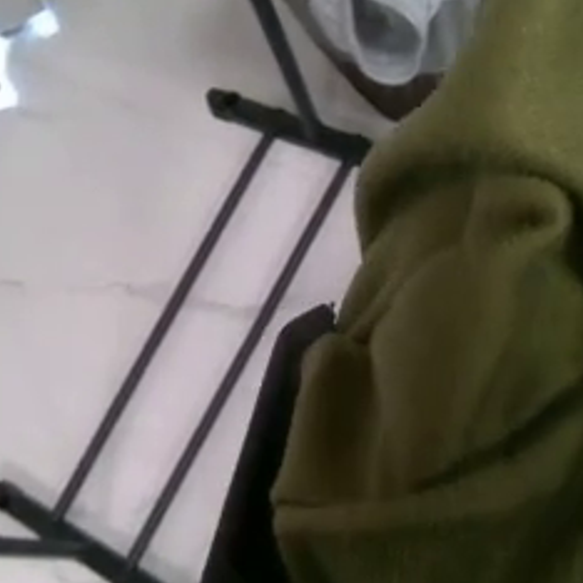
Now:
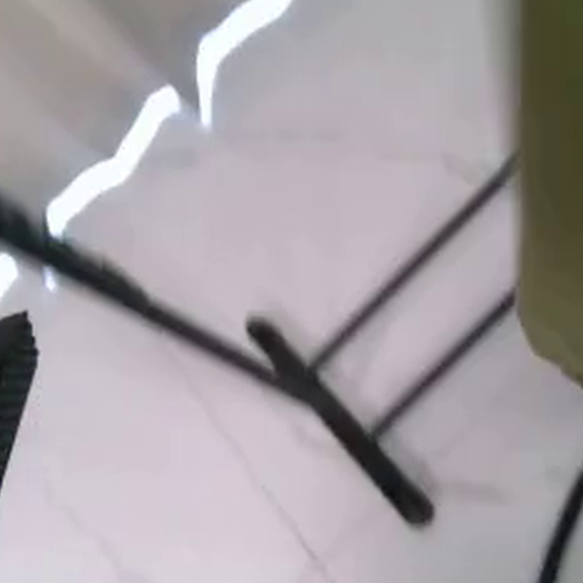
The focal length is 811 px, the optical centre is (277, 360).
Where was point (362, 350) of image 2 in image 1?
[100, 482]
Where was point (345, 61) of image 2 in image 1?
[8, 213]
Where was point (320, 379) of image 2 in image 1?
[68, 522]
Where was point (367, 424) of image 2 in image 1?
[124, 551]
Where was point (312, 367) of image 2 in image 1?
[59, 515]
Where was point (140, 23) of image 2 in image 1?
out of view
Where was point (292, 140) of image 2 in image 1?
out of view
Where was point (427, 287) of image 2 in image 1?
[142, 408]
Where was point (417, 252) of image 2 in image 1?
[124, 378]
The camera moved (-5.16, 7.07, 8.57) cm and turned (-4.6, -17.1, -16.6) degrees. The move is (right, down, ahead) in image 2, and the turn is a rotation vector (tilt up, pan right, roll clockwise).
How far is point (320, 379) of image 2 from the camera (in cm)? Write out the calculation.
Same point in image 1: (68, 522)
Lens distortion: small
Without the rotation = (68, 522) rotated by (4.6, 17.1, 16.6) degrees = (286, 422)
Disparity in y = 422 − 379 = 43 px
Pixels from centre = 422 − 360 = 62 px
Depth = (focal length × move down − pixels from centre × move ahead) / disparity = (811 × 7.07 − 62 × 8.57) / 43 = (5733.77 − 531.34) / 43 = 5202.43 / 43 = 121.0 cm
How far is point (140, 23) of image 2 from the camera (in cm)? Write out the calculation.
Same point in image 1: out of view, so can't triangulate
Estimated depth ≈ 133.0 cm
